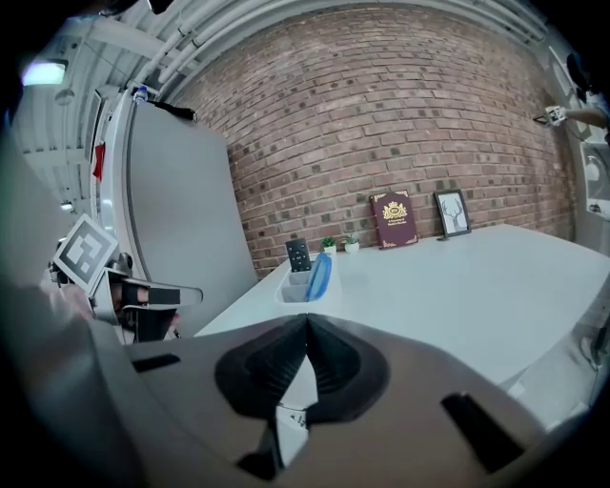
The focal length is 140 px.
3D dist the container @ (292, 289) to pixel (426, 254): 46.1 centimeters
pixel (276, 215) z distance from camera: 73.1 centimeters
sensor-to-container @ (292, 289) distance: 24.7 centimeters
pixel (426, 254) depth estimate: 40.8 centimeters
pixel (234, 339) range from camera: 6.0 centimeters
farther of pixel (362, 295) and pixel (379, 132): pixel (379, 132)
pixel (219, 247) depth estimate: 56.9 centimeters
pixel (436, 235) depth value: 54.8 centimeters
